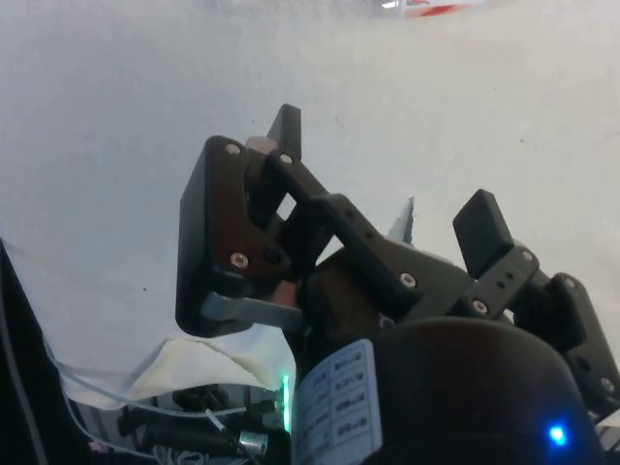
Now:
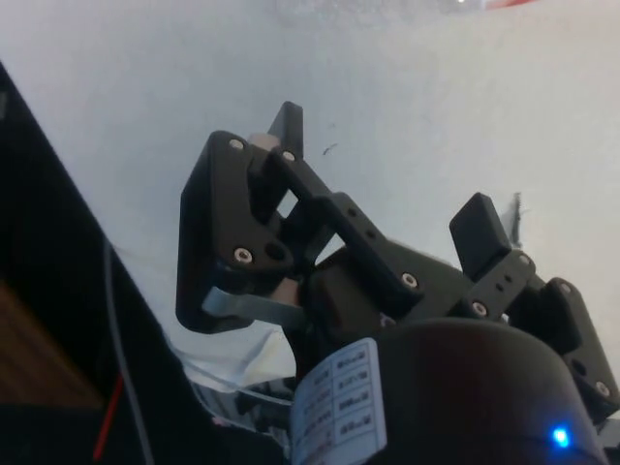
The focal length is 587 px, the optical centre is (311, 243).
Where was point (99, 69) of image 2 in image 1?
[18, 46]
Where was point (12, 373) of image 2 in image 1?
out of view
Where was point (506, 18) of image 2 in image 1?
[412, 36]
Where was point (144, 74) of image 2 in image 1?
[66, 55]
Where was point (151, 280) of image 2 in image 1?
[41, 281]
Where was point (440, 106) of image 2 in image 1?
[351, 112]
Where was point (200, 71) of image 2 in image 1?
[125, 57]
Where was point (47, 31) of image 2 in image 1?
out of view
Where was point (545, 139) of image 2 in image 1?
[437, 150]
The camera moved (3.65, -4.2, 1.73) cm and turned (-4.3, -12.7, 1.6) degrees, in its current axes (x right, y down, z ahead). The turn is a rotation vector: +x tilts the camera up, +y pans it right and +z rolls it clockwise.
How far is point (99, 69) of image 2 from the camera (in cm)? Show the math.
Match in image 1: (18, 46)
Lens distortion: small
Corrected for the turn = (18, 46) rotated by (4.3, 12.7, -1.6) degrees = (156, 20)
Parallax in x = 156 - 99 = 57 px
Pixels from centre = 156 - 311 = -155 px
Depth = (focal length * move right - pixels from centre * move ahead) / parallax = (587 * 3.65 - (-155) * 1.73) / 57 = (2142.55 - (-268.15)) / 57 = 2410.7 / 57 = 42.3 cm
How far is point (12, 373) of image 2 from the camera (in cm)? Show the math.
Match in image 1: out of view, so can't triangulate
Estimated depth ~ 91.7 cm
